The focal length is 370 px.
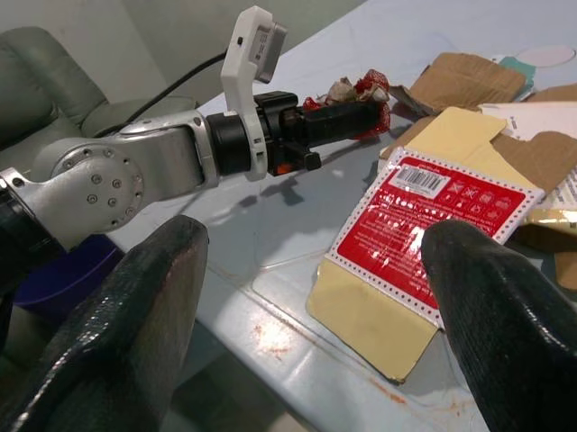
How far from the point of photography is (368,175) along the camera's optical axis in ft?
0.926

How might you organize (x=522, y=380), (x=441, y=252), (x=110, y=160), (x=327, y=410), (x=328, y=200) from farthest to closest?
(x=328, y=200)
(x=110, y=160)
(x=327, y=410)
(x=441, y=252)
(x=522, y=380)

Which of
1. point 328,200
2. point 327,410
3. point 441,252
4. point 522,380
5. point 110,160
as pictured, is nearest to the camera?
point 522,380

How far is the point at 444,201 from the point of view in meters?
0.194

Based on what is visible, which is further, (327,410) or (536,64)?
(536,64)

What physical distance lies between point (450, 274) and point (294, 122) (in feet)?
0.611

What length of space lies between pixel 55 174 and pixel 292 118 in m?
0.147

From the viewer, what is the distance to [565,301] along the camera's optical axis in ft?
0.202

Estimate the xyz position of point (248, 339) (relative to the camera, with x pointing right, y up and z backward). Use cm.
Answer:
(-2.3, -7.5, -21.2)

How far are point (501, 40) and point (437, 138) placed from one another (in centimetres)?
23.7

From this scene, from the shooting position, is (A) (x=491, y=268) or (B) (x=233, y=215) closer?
(A) (x=491, y=268)

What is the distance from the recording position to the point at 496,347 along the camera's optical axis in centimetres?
6.7

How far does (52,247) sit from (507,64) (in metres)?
0.351

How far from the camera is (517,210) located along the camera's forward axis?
0.172 meters

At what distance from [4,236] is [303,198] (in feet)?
0.619

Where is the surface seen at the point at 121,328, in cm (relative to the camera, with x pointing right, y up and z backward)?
(-2.7, -1.9, -5.8)

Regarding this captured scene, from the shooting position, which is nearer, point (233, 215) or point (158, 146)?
point (158, 146)

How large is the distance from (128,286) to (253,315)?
0.167m

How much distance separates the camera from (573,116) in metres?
0.217

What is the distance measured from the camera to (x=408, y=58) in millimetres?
421

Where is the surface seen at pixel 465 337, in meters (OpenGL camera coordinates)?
(0.038, -0.027, -0.078)

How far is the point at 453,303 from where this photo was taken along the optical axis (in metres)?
0.084

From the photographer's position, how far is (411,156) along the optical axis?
0.225 metres
